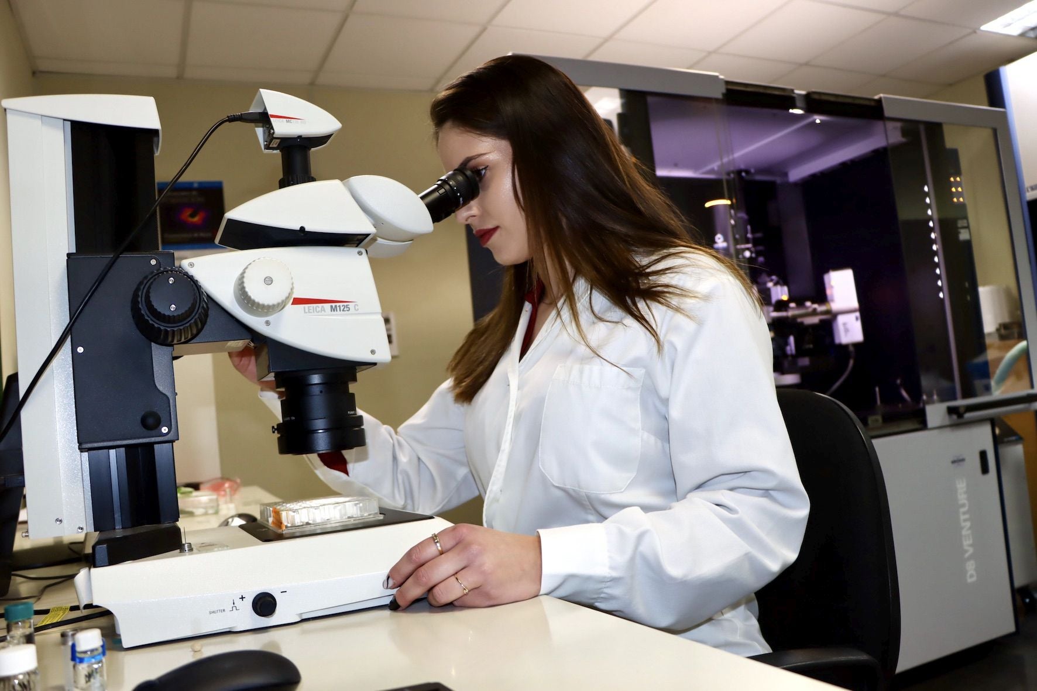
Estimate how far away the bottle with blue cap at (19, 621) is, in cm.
63.6
